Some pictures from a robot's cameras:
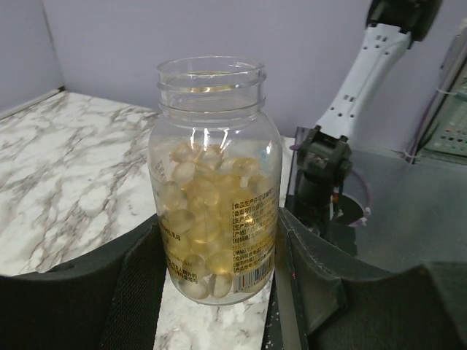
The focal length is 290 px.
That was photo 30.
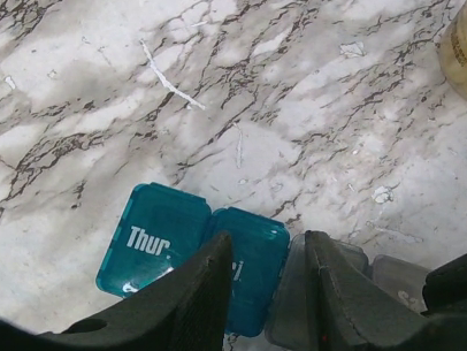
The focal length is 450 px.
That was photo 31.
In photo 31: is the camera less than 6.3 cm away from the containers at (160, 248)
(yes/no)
No
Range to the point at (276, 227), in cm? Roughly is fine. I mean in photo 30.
13 cm
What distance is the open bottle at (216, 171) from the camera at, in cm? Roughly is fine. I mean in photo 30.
10 cm
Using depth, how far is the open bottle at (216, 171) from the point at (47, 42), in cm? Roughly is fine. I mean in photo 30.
97 cm
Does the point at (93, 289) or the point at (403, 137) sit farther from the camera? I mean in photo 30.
The point at (403, 137)
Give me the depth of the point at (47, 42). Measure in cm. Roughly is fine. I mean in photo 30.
81 cm
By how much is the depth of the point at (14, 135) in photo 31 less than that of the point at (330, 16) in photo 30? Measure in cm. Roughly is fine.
44 cm
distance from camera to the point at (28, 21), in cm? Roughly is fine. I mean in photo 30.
74 cm
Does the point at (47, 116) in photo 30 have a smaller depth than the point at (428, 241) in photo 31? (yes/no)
No
